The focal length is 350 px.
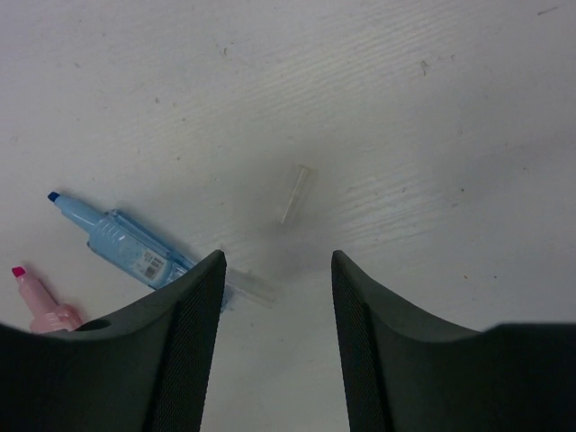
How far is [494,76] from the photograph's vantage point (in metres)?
0.177

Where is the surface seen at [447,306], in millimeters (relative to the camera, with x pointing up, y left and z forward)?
(-52, -91, 206)

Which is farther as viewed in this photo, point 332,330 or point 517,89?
point 332,330

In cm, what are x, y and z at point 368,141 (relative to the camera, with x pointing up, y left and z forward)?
(4.1, -4.0, 18.6)

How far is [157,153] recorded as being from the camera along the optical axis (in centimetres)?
19.0

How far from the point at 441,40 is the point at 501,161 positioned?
71 millimetres

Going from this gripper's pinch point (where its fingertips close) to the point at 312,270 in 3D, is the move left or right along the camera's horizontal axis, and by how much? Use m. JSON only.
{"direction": "right", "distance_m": 0.019}

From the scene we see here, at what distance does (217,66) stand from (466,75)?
0.127m

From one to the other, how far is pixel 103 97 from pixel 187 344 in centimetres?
14.8

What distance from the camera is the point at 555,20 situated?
17.1cm

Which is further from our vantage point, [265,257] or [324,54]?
[265,257]

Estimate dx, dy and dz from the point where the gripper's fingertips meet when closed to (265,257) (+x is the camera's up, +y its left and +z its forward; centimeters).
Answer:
(0.2, 0.8, 5.4)

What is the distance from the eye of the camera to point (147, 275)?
19.1 centimetres

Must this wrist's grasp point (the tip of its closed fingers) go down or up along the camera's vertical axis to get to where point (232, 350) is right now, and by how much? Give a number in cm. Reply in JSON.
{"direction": "down", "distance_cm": 5.7}

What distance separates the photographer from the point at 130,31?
176mm

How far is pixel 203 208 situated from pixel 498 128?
164mm

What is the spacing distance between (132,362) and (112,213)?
14.4 centimetres

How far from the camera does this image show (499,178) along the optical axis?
0.189 metres

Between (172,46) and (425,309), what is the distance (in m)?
0.201

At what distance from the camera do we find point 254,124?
0.185 m

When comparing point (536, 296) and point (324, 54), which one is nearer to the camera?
point (324, 54)

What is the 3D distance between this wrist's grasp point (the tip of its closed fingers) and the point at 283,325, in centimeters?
7.5

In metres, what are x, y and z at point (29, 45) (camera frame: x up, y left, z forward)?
(0.089, 0.136, 0.178)

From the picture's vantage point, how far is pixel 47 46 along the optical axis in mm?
178

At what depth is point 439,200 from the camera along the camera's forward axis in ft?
0.630
